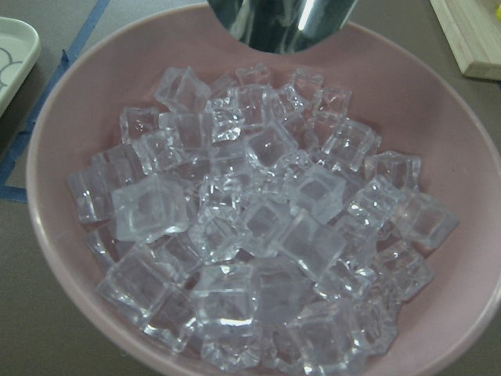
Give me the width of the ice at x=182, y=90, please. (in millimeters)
29 mm.
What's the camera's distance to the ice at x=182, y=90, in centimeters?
20.7 cm.
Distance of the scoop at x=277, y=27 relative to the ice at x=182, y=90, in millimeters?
74 mm.
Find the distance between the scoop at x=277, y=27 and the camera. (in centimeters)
15.4 cm.
